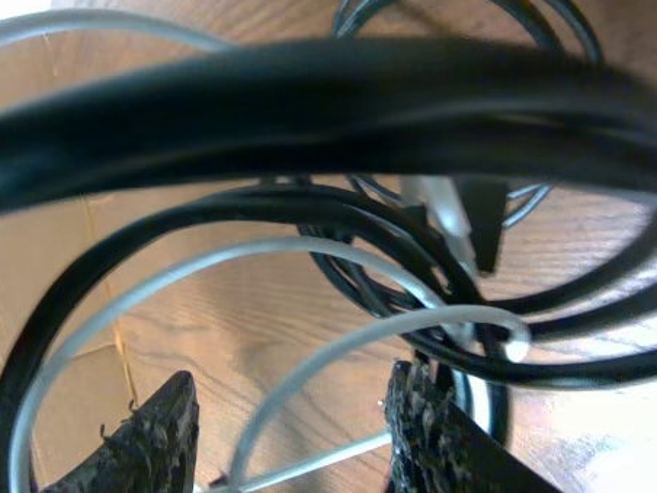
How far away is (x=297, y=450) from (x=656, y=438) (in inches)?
11.30

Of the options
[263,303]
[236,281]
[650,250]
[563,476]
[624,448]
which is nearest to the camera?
[650,250]

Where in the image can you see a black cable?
[300, 90]

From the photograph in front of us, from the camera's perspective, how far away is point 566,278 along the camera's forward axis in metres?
0.203

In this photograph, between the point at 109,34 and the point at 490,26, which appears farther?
the point at 109,34

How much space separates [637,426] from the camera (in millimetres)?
194

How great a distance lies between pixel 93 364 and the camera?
82.0 centimetres

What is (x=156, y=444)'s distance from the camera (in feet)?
0.222

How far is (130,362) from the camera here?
2.729 ft

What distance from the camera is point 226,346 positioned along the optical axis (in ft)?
1.570

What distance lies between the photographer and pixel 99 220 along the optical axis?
2.559 feet

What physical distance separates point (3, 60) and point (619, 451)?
0.963 m

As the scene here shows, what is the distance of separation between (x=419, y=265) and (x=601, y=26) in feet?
0.429

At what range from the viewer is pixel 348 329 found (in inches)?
12.55

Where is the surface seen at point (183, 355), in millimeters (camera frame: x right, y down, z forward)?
(-186, 139, 588)

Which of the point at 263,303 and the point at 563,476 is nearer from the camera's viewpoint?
the point at 563,476

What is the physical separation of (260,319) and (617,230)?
28.7cm

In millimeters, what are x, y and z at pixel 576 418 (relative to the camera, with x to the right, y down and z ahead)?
(105, 73, 212)
